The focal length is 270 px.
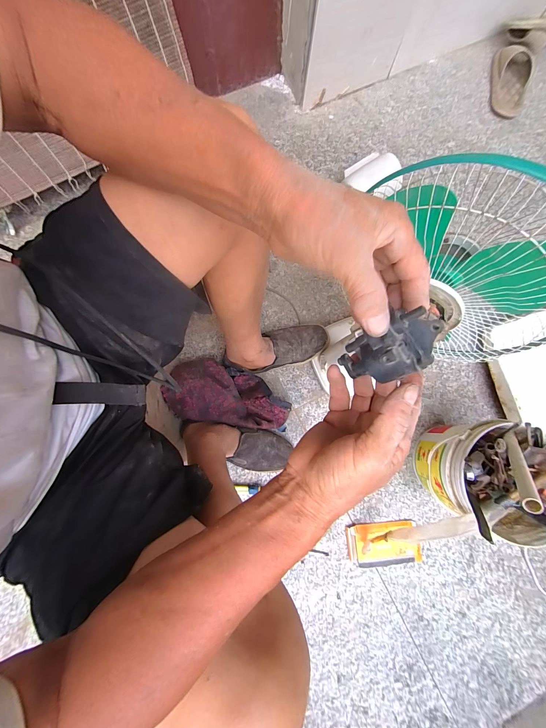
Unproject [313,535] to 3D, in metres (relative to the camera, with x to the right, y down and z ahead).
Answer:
(0.031, 0.127, 0.197)

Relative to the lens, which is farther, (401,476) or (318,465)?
(401,476)

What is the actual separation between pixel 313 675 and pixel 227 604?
599mm

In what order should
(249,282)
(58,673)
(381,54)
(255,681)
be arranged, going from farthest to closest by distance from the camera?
(381,54)
(249,282)
(255,681)
(58,673)

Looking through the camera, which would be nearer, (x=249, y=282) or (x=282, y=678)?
(x=282, y=678)

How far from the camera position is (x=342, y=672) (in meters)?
0.546

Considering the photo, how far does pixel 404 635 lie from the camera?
55.5 centimetres

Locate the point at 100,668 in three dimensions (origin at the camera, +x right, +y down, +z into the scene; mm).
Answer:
(-112, 200, 175)

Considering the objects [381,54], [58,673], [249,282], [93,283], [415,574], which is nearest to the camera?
[58,673]

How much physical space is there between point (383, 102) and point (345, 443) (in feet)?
3.512

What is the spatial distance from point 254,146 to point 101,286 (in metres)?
0.234

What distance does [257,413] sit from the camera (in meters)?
0.649

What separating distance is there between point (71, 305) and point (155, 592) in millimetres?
304

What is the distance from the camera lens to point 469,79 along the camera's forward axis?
80.3 cm

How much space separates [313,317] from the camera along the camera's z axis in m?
0.698

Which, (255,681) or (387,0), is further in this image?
(387,0)

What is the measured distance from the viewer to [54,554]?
281 millimetres

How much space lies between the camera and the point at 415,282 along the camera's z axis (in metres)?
0.192

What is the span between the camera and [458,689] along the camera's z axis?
528 millimetres

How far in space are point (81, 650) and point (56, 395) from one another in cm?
21.6

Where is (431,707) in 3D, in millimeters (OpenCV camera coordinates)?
(317, 683, 522)

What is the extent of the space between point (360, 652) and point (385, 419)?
2.231 feet

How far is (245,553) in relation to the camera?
0.652 feet
